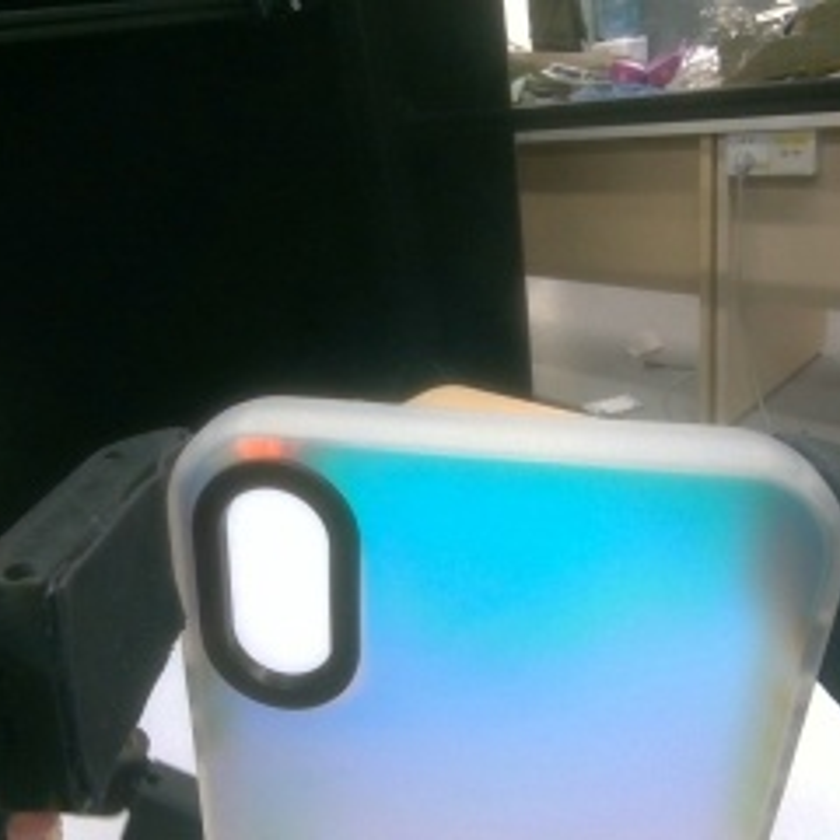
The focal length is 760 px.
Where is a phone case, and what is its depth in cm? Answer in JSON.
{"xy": [512, 603], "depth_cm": 8.3}
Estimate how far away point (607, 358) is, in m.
2.279
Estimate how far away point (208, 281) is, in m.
1.334
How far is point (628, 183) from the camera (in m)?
1.669
